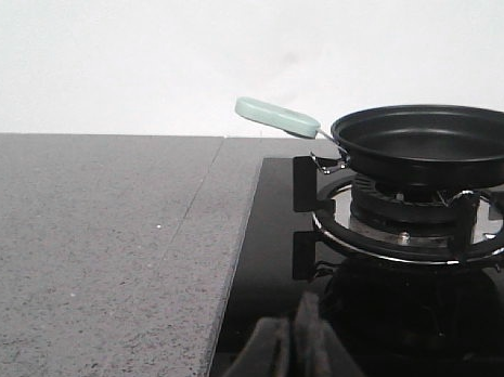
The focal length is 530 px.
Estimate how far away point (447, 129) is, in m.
0.49
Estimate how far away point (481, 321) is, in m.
0.34
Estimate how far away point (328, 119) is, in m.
0.72
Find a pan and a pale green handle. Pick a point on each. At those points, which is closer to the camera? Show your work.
Pan: at (414, 146), depth ≈ 48.9 cm
Pale green handle: at (296, 124), depth ≈ 38.8 cm
Depths: 38.8 < 48.9
Closer to the camera: pale green handle
